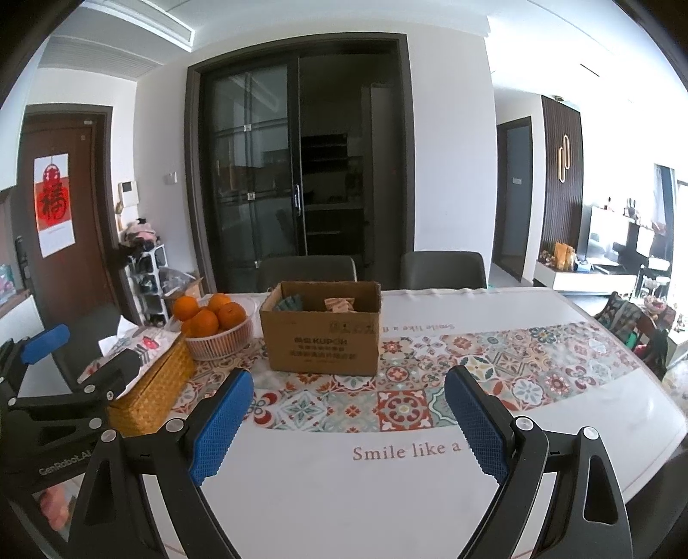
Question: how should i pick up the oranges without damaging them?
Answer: gently, one at a time, without squeezing

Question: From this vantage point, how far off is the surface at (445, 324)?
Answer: ~0.70 m

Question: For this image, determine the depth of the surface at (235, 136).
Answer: ~1.49 m

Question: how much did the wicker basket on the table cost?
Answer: i can't tell what the basket cost from a photo.

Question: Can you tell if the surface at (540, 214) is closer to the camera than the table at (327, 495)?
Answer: nope

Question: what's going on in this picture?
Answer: black gripper arms with blue pads reach over a white dining table with a patterned strip, where a cardboard box, a basket of oranges and a wicker basket sit in front of dark sliding doors.

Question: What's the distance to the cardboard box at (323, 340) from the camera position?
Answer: ~0.50 m

